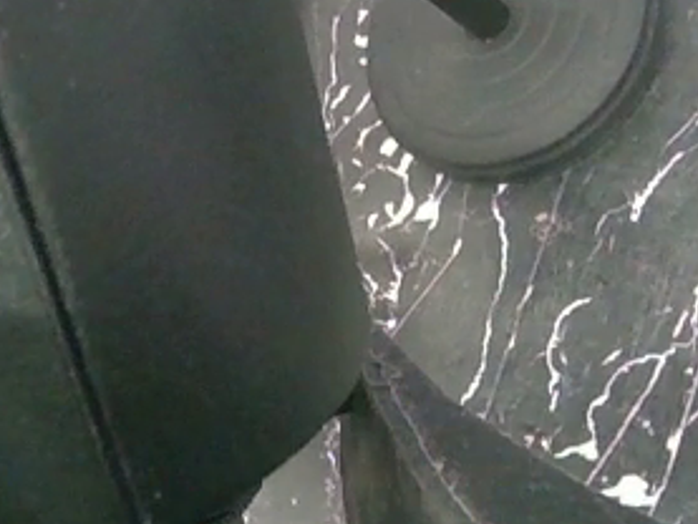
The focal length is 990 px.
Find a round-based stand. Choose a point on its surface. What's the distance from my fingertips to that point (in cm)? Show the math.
Where the fingertips would meet: at (220, 345), depth ≈ 14.9 cm
Round-based stand: at (495, 109), depth ≈ 35.9 cm
Forward = object depth - fingertip depth = 35.9 - 14.9 = 21.0 cm
Right of the fingertips ≈ 9.7 cm
Down from the fingertips ≈ -5.8 cm
Distance = √(forward² + right² + down²) = √(21.0² + 9.7² + (-5.8)²) = 23.8 cm
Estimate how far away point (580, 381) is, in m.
0.333
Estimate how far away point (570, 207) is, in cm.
35.1
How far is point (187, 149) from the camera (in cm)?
7.6
